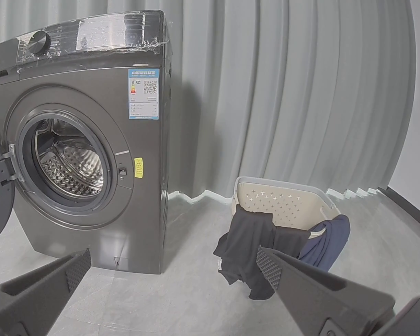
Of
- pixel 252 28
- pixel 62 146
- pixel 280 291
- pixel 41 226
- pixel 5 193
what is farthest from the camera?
pixel 252 28

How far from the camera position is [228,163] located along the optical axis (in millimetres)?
1111

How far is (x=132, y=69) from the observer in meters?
0.316

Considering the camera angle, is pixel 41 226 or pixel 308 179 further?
pixel 308 179

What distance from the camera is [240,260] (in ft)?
1.703

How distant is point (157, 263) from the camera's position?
0.585 metres

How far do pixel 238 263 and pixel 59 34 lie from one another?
2.555 feet

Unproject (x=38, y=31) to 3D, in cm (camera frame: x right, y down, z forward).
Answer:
(-37.1, -32.1, 21.7)

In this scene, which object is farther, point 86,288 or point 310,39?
point 310,39

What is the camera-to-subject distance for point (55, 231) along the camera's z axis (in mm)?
471

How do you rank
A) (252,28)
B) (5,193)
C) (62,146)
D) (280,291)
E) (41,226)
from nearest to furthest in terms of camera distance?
(280,291) < (5,193) < (41,226) < (62,146) < (252,28)

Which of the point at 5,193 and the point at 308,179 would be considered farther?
the point at 308,179

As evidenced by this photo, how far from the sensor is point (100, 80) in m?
0.312

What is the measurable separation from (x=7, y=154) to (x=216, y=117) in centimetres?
100.5

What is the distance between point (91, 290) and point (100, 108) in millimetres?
652

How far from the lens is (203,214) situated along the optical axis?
104.1 cm

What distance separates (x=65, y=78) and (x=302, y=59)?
1.144 metres

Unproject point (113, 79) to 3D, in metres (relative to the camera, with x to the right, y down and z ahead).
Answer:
(-0.200, -0.191, 0.318)

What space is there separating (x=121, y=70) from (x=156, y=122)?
0.453 feet

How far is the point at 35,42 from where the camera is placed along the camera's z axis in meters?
0.223

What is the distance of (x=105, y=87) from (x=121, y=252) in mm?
536

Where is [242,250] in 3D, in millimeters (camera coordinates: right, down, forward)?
(105, 244, 517)

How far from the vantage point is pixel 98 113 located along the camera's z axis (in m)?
0.347
